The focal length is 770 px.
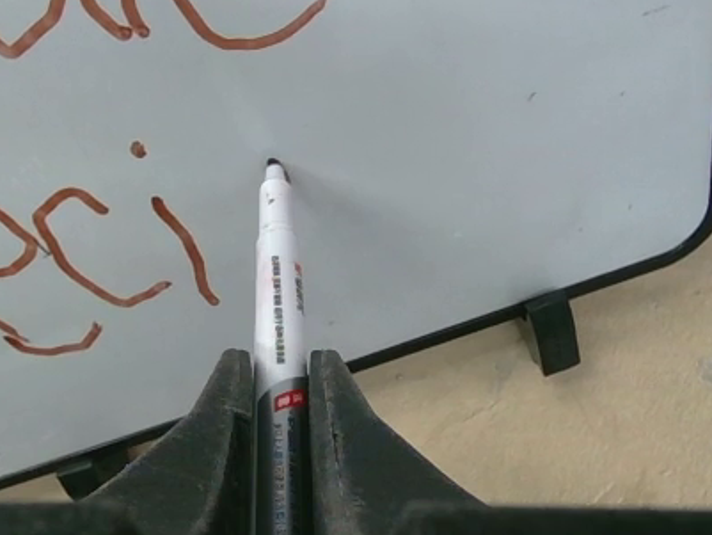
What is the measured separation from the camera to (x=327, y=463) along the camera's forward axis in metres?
0.090

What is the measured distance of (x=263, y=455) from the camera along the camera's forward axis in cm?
9.5

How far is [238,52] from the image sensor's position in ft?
0.582

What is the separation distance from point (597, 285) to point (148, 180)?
0.142 metres

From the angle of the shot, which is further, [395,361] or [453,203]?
[395,361]

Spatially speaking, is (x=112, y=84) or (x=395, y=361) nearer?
(x=112, y=84)

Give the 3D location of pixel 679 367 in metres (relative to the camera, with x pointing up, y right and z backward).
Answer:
(-0.034, 0.110, -0.271)

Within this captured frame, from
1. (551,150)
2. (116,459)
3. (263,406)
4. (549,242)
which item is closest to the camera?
(263,406)

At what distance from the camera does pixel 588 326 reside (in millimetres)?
276

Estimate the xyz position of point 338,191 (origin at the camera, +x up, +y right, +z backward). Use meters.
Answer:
(0.020, -0.005, -0.207)

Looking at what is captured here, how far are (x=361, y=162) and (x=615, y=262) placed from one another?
0.299ft

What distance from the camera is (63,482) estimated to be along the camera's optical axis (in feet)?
0.811

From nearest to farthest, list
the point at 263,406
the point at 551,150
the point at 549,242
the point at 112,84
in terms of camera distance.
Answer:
1. the point at 263,406
2. the point at 112,84
3. the point at 551,150
4. the point at 549,242

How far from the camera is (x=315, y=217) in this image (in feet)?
0.691

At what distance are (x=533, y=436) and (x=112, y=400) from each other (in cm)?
14.2

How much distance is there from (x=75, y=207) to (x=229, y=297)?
5.1 cm

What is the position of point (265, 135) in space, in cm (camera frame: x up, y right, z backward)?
(3.3, -2.3, -19.2)

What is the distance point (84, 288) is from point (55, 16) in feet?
0.252

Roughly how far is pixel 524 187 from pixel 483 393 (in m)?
0.085

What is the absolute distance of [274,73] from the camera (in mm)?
183

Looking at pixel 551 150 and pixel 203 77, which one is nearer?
pixel 203 77

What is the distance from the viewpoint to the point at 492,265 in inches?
9.20

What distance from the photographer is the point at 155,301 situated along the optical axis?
0.218 metres
